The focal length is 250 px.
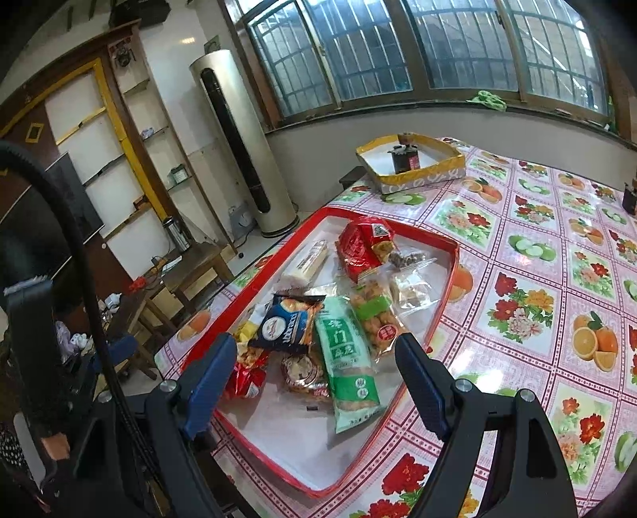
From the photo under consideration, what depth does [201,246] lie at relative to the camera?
135.8 cm

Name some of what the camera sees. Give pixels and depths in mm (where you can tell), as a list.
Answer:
- dark jar (404,157): 425 mm
- yellow-edged box (422,175): 387 mm
- red-rimmed white tray (424,269)
- red pyramid pack (364,249): 254 mm

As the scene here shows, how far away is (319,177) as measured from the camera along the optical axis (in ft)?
6.270

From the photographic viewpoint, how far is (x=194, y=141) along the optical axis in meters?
1.743

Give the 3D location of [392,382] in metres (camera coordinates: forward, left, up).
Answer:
(0.187, -0.066, -0.096)

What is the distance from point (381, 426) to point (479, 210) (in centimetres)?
36.3

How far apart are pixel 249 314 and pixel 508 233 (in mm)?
391

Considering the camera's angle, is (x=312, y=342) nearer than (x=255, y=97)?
Yes

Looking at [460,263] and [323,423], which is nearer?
[323,423]

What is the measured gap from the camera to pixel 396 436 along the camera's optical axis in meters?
0.169

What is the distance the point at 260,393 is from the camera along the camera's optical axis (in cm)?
21.7

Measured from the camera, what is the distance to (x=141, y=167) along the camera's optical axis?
55.36 inches

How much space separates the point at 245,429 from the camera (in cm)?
19.6

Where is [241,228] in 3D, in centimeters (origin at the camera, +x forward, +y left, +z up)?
(227.9, 71.3, 39.7)

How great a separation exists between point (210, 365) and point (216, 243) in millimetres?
2191

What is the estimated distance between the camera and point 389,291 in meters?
0.239

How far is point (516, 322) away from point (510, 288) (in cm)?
5.1

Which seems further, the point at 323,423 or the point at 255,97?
the point at 255,97
